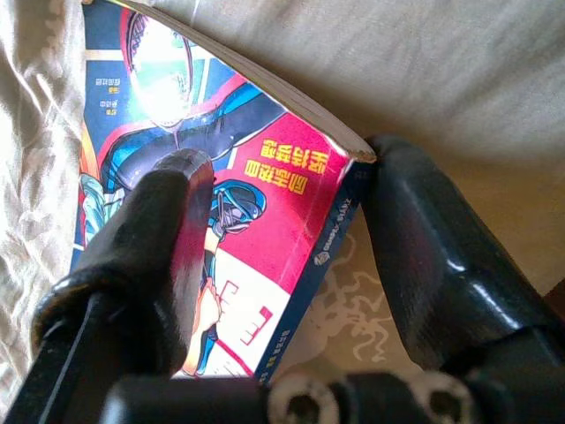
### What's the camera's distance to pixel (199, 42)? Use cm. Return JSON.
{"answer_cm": 13.1}

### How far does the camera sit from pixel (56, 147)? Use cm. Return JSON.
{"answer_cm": 19.7}

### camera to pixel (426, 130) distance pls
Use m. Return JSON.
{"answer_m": 0.097}

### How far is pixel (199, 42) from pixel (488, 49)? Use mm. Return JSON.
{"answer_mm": 96}

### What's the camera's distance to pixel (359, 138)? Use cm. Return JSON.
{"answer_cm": 9.9}

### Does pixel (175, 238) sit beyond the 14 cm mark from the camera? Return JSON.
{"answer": false}

